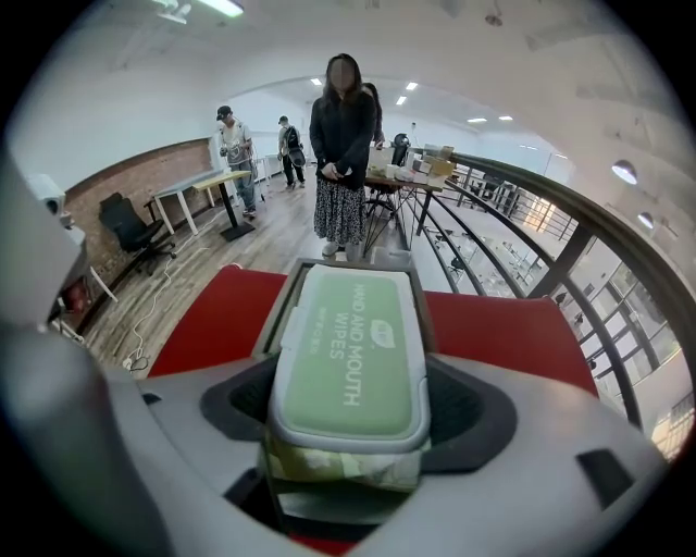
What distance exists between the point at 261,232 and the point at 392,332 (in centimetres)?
224.8

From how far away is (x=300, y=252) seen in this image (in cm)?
165.1

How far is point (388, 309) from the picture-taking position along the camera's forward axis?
0.098 metres

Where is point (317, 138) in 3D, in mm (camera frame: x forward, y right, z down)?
(892, -204, -891)

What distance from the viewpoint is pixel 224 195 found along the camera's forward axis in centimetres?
159.1

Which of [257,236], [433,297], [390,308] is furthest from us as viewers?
[257,236]

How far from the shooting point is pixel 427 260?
1422 mm

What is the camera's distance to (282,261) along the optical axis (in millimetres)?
1527

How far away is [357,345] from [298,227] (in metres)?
2.171

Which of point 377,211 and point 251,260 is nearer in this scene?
point 251,260

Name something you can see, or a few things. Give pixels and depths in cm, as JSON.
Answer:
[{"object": "skirt", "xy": [339, 211], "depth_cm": 120.4}, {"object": "brown box-shaped container", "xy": [280, 319], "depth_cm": 10.6}, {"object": "red table", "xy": [216, 317], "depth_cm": 21.9}, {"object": "green wipes packet", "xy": [349, 325], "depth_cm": 9.2}]

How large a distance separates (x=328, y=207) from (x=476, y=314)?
122.1 centimetres

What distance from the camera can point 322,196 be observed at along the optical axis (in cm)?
120.6

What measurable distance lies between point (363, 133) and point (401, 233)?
1295 millimetres

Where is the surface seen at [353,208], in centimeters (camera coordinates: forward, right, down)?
(117.1, 4.6, -48.6)

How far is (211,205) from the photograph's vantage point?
2.723 meters

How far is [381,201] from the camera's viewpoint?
8.199 ft

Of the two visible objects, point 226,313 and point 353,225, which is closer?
point 226,313
